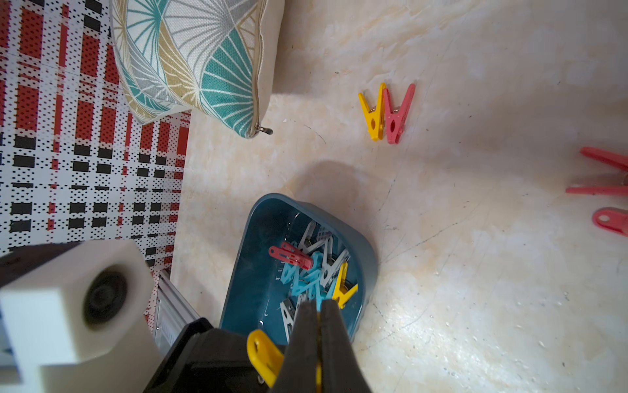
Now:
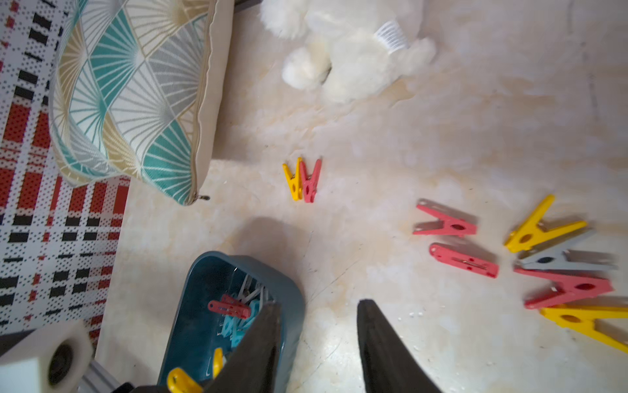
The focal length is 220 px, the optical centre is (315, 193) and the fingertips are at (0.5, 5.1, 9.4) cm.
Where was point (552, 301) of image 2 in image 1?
out of view
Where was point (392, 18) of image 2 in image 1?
out of view
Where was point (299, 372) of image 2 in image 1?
[365, 335]
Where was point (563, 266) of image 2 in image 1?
out of view
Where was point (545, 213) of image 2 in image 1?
out of view
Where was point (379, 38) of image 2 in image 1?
out of view
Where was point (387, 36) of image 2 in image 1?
out of view
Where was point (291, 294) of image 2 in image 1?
[364, 250]
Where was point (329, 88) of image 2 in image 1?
out of view
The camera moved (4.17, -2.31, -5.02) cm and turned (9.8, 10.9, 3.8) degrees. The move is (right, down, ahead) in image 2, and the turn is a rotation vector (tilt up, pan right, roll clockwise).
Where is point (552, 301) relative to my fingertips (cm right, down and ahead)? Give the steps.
Same point in image 1: out of view, so can't triangulate
Estimated depth ≈ 18.1 cm
Right of the camera ≈ 19.6 cm
Down from the camera ≈ 8.3 cm
From the fingertips = (right, down, depth) - fingertips = (19.6, 8.3, 18.1) - (0.5, 5.1, 9.4) = (19.1, 3.2, 8.7) cm
Would closing now pinch that exact spot? no
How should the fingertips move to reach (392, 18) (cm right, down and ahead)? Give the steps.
Same point in image 1: out of view, so can't triangulate
Estimated depth ≈ 19.3 cm
Right of the camera ≈ 6.8 cm
Down from the camera ≈ -14.3 cm
From the fingertips = (right, down, depth) - fingertips = (6.8, -14.3, 19.3) - (0.5, 5.1, 9.4) = (6.3, -19.4, 9.9) cm
Would closing now pinch that exact spot? no
